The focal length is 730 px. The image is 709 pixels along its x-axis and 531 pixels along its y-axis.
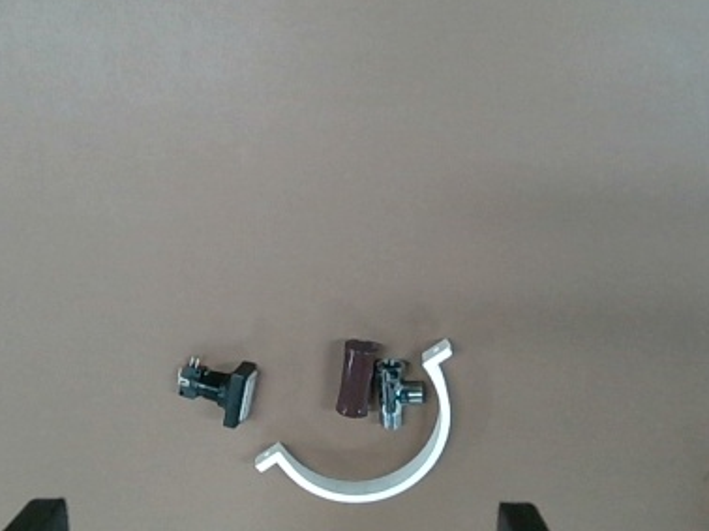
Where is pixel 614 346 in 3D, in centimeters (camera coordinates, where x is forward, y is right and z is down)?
(62.9, 22.2, 6.9)

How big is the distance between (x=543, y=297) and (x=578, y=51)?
0.657ft

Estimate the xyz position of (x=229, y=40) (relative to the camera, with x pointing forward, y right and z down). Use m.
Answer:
(0.571, -0.099, -0.178)

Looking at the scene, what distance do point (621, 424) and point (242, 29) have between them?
0.465m

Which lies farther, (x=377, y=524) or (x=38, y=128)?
(x=377, y=524)

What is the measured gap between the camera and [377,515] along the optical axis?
66.4 cm

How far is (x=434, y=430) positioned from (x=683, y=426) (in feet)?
0.723

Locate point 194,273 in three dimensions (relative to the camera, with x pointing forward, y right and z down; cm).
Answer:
(61.2, -13.6, 0.6)

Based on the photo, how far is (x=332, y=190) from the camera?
0.598m

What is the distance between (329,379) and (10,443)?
0.297m

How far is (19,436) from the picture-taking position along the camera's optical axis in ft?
2.115

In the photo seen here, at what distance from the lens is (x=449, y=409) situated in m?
0.639

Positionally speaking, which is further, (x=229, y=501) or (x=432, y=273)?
(x=229, y=501)

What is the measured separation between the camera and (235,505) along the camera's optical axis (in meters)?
0.661

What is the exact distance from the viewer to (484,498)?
660 mm

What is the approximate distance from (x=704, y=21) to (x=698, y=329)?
0.251m

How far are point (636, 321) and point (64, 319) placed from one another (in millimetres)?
491

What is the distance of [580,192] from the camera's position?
1.967 feet

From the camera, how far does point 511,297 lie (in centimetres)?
61.9

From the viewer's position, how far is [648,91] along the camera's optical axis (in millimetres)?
582
